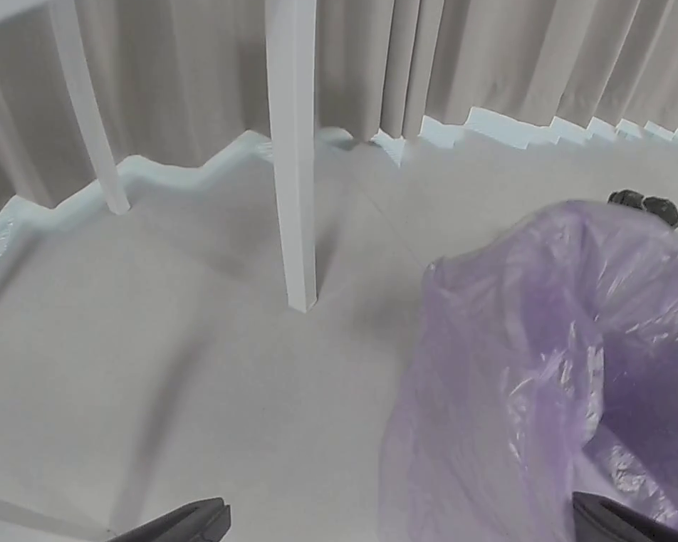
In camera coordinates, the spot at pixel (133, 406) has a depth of thirty-five centimetres.
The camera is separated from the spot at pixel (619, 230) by twenty-one centimetres.
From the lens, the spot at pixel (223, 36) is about fifty-five centimetres away.
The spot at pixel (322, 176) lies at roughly sixty-five centimetres from the camera.
